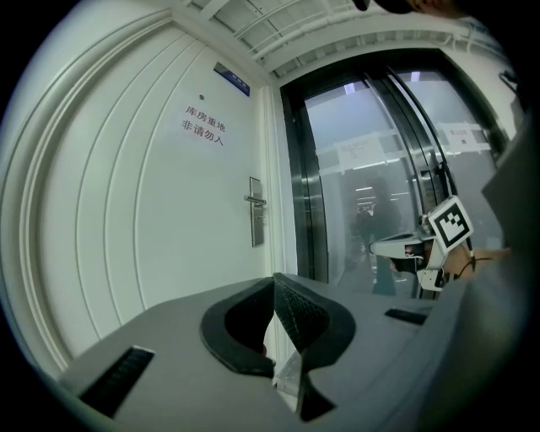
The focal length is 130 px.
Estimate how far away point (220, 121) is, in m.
0.49
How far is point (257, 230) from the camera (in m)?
0.61
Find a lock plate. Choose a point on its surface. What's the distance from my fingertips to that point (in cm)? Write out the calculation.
Where the fingertips would meet: pixel (280, 272), depth ≈ 11.0 cm
Lock plate: pixel (256, 223), depth ≈ 60.7 cm
Forward = object depth − fingertip depth = 60.7 − 11.0 = 49.7 cm
Right of the fingertips ≈ -7.9 cm
Down from the fingertips ≈ -1.1 cm
Straight-line distance = √(forward² + right² + down²) = √(49.7² + (-7.9)² + (-1.1)²) = 50.3 cm
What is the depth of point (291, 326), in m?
0.08
